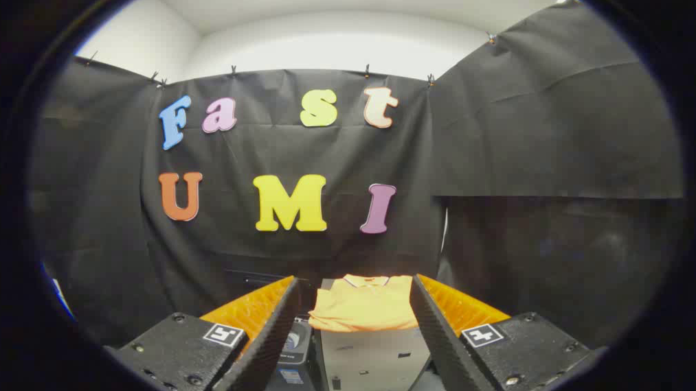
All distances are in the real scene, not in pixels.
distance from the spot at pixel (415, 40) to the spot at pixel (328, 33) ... 61cm
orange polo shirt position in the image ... (363, 304)
